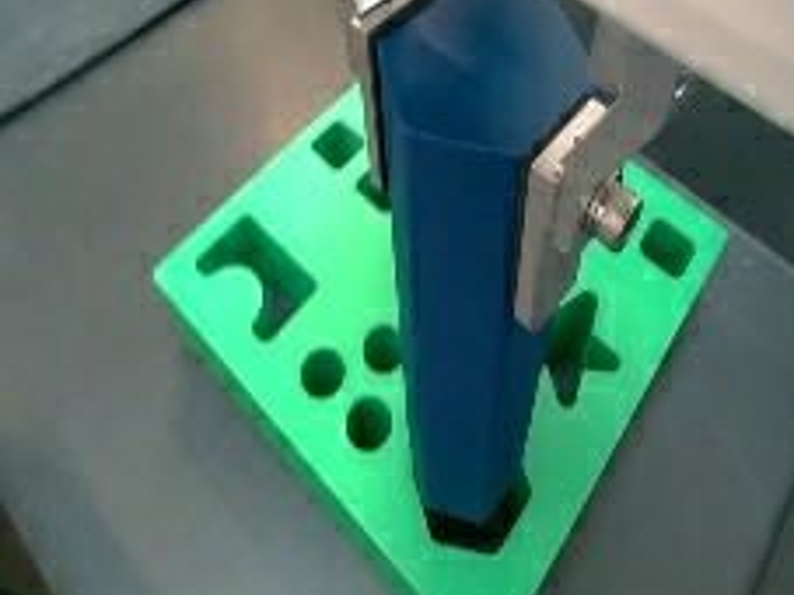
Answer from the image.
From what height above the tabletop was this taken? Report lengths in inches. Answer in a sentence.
It's 10.9 inches up.
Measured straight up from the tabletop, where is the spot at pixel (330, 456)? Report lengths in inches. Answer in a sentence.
It's 1.9 inches up.
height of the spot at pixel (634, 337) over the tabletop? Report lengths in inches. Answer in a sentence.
Its height is 1.9 inches.
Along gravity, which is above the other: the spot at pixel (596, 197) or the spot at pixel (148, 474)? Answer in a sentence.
The spot at pixel (596, 197) is higher.
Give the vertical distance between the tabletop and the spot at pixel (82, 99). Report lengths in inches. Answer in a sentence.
It's 0.0 inches up.
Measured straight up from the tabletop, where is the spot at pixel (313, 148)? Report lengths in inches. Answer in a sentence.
Its height is 1.8 inches.
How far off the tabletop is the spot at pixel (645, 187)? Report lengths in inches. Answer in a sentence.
It's 1.9 inches up.
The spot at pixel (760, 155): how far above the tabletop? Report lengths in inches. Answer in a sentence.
It's 1.7 inches up.
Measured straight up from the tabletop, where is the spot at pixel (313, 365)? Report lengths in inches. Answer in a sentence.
Its height is 1.6 inches.
